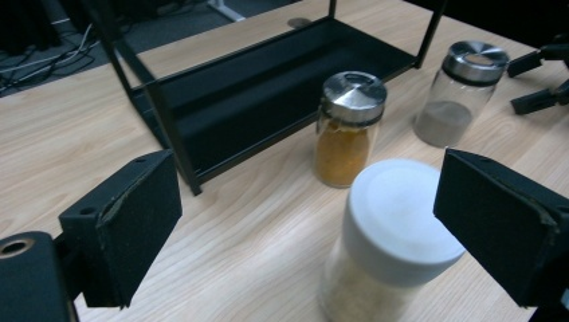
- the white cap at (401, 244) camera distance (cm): 12
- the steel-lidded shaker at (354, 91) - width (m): 0.05
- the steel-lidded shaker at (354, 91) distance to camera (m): 0.24
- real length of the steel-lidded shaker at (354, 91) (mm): 114
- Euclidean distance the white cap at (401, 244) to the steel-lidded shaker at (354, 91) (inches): 6
